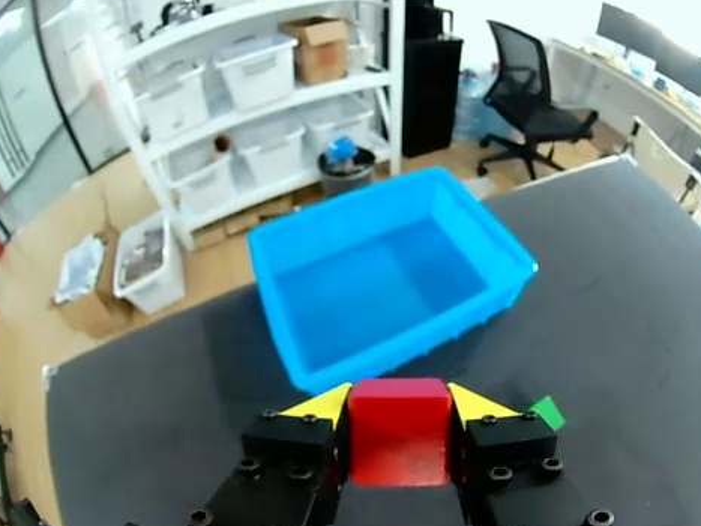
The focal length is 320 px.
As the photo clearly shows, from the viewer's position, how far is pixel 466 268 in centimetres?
33.9

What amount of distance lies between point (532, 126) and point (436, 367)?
4.336 feet

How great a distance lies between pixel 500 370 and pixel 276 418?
247mm

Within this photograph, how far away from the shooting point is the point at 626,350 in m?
0.24

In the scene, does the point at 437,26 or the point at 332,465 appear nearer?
the point at 332,465

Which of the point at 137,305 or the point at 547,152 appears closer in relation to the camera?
the point at 137,305

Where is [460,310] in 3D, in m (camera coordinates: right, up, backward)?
(0.084, -0.037, -0.232)

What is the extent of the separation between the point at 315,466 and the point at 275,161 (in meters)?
1.38

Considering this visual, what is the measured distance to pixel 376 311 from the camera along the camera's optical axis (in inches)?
12.50

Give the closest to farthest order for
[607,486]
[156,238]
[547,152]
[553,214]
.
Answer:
1. [607,486]
2. [553,214]
3. [156,238]
4. [547,152]

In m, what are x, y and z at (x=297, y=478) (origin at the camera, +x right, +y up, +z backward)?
(-0.015, -0.052, -0.064)

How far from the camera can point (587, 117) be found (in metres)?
1.07

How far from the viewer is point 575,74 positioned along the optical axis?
196.0 cm

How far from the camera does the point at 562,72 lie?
1963 millimetres

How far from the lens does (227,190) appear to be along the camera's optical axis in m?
1.33

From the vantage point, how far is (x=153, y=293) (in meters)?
1.20

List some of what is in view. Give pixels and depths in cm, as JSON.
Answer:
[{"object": "blue plastic box", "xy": [388, 283], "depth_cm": 33.7}, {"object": "red cube", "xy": [400, 426], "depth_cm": 9.1}]

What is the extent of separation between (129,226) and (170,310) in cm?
75.2
